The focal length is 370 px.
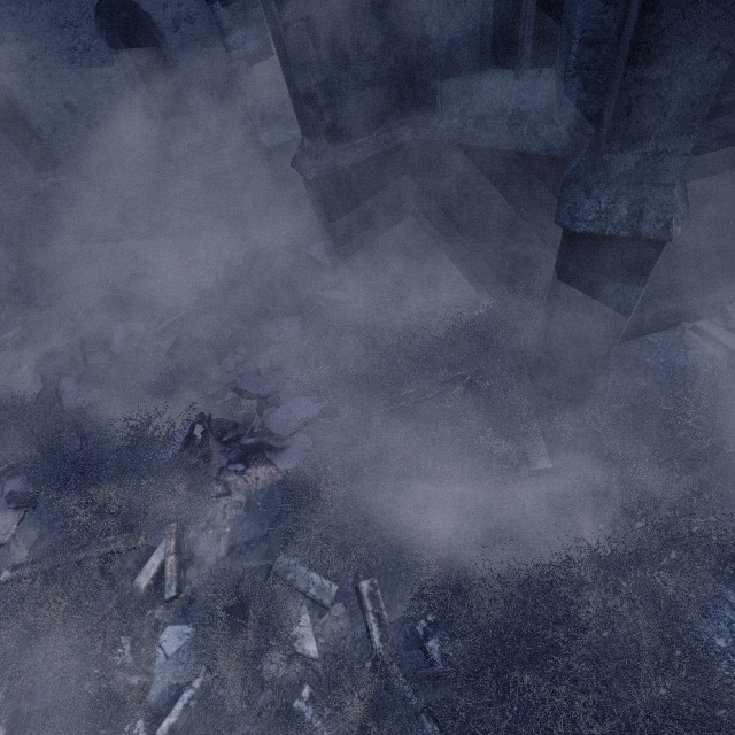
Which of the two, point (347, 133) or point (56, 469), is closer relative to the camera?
point (347, 133)

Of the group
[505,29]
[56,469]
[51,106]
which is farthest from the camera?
[51,106]

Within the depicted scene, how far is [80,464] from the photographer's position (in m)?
4.98

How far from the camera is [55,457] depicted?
4938 millimetres

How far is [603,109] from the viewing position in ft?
9.82

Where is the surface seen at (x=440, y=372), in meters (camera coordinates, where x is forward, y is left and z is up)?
(4.84, -0.96, -0.07)

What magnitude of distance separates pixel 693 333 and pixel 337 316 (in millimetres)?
4671

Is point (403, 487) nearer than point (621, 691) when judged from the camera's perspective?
No

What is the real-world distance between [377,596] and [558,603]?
1.52 meters

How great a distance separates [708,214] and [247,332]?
217 inches

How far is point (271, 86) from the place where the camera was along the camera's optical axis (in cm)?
545

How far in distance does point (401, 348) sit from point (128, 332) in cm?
452

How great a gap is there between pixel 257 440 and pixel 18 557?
3.16 meters

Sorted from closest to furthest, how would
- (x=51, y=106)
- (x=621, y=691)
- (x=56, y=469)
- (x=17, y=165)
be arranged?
(x=621, y=691)
(x=56, y=469)
(x=51, y=106)
(x=17, y=165)

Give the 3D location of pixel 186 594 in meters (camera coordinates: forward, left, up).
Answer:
(3.84, 1.89, -2.37)

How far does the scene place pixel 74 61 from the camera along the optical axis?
5828mm

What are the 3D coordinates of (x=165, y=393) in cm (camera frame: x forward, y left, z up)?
(529, 290, -37)

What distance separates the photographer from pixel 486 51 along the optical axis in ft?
12.4

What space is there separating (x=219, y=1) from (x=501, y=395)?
6.09 meters

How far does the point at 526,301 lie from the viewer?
176 inches

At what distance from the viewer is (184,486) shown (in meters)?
4.45

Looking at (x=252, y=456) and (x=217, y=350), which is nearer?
(x=252, y=456)

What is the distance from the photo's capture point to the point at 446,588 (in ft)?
10.7
